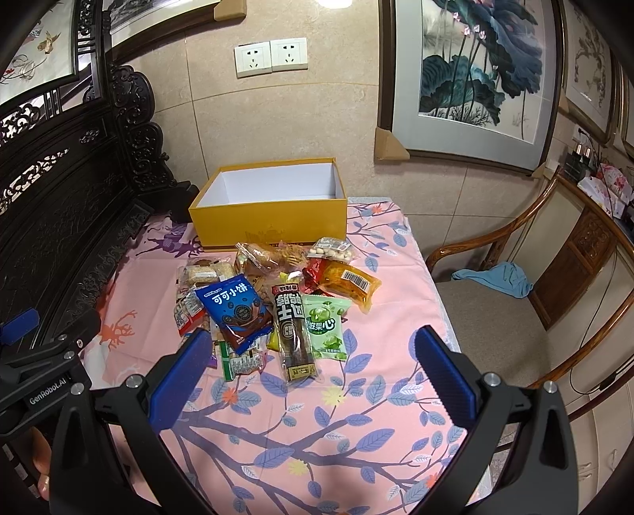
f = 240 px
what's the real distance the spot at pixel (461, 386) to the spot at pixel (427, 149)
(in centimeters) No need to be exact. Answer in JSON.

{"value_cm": 65}

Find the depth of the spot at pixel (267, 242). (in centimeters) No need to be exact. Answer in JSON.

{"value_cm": 51}

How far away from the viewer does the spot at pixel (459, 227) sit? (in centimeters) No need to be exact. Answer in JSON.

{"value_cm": 80}

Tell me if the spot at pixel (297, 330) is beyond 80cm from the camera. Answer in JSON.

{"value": false}

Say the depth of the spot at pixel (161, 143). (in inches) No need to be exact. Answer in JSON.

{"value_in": 19}

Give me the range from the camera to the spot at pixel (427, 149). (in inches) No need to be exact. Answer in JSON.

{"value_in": 22}

